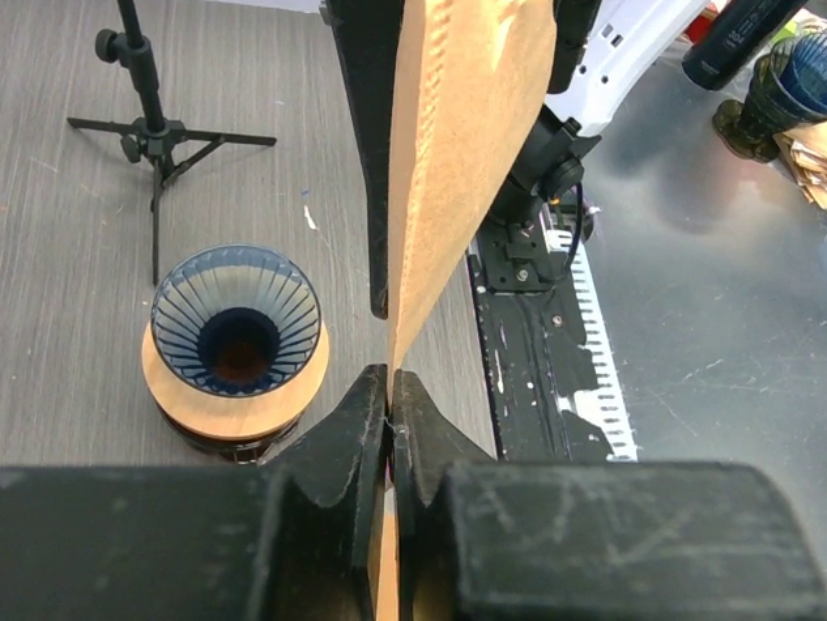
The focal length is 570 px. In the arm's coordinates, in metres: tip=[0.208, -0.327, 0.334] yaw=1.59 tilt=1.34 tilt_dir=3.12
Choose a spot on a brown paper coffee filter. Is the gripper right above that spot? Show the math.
Brown paper coffee filter: at (476, 46)
Going straight down, the gripper lands at: (319, 518)
Gap right in the picture ~ -0.001 m
Gap up in the picture ~ 0.023 m
Picture right, in the arm's axes = (cos(yaw), sin(yaw)) = (cos(1.59), sin(1.59)) = (-0.019, 1.000)
Picture up, in the arm's axes = (-sin(yaw), cos(yaw)) = (-1.000, -0.019)
Move = gap right * picture right + gap up * picture up = -0.001 * (-0.019, 1.000) + 0.023 * (-1.000, -0.019) = (-0.023, -0.001) m
Goal = tip + move = (0.208, -0.327) + (-0.023, -0.001) = (0.185, -0.328) m
Length of the move = sqrt((-0.023)**2 + (-0.001)**2) = 0.023 m
Lined up (within 0.02 m)? 0.023 >= 0.02, so no
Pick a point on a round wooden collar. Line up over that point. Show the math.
Round wooden collar: at (233, 419)
Going straight down, the gripper lands at: (319, 518)
Gap right in the picture ~ -0.062 m
Gap up in the picture ~ 0.046 m
Picture right, in the arm's axes = (cos(yaw), sin(yaw)) = (cos(1.59), sin(1.59)) = (-0.019, 1.000)
Picture up, in the arm's axes = (-sin(yaw), cos(yaw)) = (-1.000, -0.019)
Move = gap right * picture right + gap up * picture up = -0.062 * (-0.019, 1.000) + 0.046 * (-1.000, -0.019) = (-0.045, -0.063) m
Goal = tip + move = (0.208, -0.327) + (-0.045, -0.063) = (0.163, -0.390) m
Length of the move = sqrt((-0.045)**2 + (-0.063)**2) = 0.077 m
Lined up before the move (within 0.02 m)? 0.077 >= 0.02, so no
